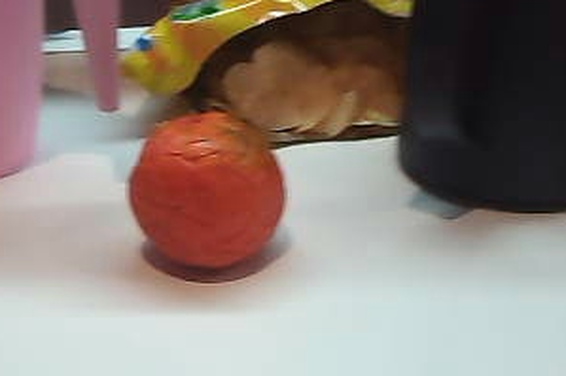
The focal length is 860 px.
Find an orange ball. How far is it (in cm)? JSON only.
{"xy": [207, 189], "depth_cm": 37.4}
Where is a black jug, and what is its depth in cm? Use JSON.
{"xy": [532, 14], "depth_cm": 38.5}
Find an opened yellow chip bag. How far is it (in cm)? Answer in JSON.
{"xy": [279, 50], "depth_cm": 54.3}
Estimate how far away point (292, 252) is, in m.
0.42
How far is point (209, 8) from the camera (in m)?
0.55
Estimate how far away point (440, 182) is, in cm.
44.7
